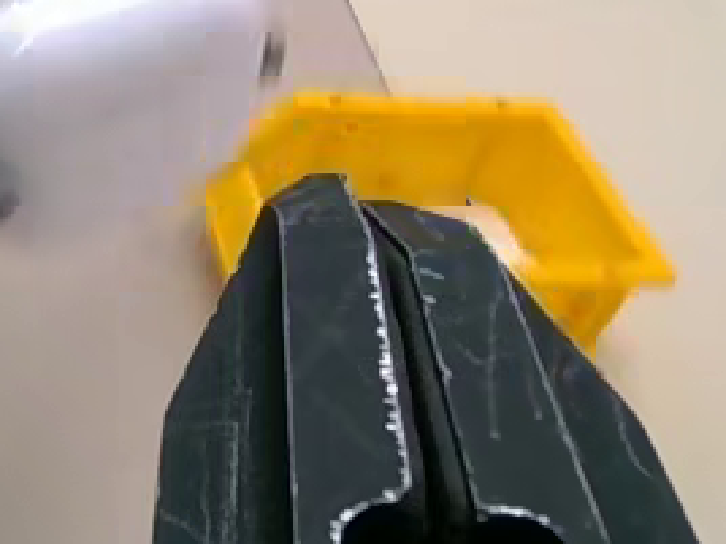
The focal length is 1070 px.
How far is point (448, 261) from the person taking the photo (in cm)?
7.8

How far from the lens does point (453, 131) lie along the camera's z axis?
0.50 metres

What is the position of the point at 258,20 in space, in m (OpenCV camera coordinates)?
(-0.016, -0.040, 0.166)

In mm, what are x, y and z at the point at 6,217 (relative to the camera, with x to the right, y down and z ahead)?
(-55, -8, 162)

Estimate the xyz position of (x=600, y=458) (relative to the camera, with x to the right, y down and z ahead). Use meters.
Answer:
(0.014, 0.011, 0.066)

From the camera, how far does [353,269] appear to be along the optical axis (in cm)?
7.4

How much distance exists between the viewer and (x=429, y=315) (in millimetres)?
72

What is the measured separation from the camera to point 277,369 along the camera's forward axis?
68mm

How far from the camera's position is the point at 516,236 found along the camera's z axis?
0.55m

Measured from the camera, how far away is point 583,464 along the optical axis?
65 mm

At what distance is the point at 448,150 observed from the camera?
0.51 metres

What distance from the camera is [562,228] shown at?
0.53 metres
